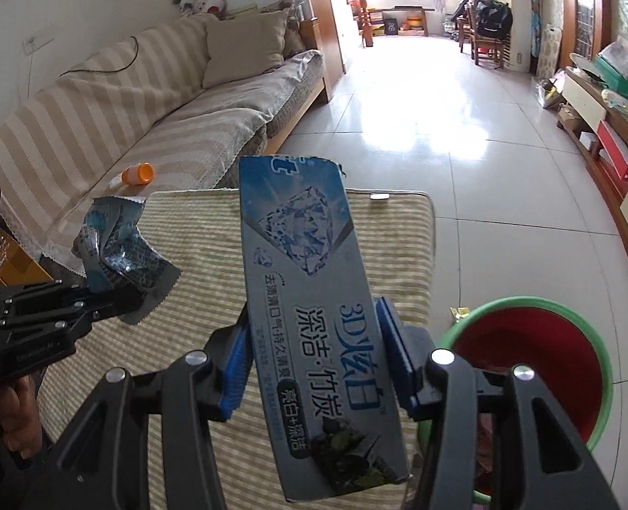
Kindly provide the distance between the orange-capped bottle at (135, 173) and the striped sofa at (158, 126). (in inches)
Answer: 22.7 inches
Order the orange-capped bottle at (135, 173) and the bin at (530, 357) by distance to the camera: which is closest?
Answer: the bin
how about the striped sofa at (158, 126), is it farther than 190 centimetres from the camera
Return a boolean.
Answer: false
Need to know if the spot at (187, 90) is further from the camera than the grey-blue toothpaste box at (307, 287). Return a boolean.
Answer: true
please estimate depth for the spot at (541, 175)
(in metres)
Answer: 0.931 metres
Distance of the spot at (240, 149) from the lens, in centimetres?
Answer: 84.9 centimetres
